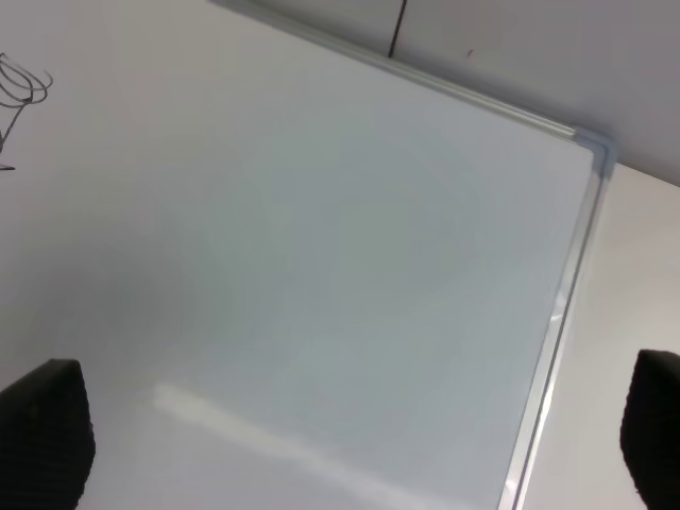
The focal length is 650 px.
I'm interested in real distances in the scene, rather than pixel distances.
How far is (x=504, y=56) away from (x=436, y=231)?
172mm

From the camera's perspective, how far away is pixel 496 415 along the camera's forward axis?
56.6cm

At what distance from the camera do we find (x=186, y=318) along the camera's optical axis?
0.550 m

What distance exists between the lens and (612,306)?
2.102ft

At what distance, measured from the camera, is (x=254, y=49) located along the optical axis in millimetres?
667

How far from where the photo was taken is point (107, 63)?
0.629 meters

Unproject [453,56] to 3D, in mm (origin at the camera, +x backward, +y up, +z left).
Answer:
(-625, 191, -106)

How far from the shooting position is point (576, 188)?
26.98 inches

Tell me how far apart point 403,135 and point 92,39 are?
320 millimetres

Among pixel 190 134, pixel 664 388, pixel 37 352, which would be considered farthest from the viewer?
pixel 190 134

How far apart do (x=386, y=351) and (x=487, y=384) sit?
0.309 ft

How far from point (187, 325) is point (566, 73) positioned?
1.322 ft

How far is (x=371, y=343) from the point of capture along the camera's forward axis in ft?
1.889

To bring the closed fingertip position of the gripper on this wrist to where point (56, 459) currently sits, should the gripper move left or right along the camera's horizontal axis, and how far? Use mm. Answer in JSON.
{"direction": "left", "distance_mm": 49}

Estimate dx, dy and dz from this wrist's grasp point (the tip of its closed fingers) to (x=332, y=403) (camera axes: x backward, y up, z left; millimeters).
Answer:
(-427, -95, 11)

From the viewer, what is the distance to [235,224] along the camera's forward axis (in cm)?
59.5

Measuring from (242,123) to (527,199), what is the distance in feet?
0.980

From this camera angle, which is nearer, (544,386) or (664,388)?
(664,388)

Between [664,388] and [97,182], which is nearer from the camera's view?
[664,388]

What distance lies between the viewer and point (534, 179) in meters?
0.681

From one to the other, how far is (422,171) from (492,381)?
0.721 feet

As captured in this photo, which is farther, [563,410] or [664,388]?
[563,410]

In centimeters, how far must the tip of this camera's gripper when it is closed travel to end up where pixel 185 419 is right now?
42.6

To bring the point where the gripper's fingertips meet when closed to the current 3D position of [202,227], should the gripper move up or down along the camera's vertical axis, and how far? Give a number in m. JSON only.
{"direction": "up", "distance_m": 0.055}

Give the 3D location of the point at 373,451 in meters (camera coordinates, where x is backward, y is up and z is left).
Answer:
(-0.535, -0.161, -0.026)

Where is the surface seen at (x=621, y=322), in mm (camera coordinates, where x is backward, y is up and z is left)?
(-634, -65, -271)

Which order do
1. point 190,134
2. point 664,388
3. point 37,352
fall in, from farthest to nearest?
point 190,134
point 37,352
point 664,388
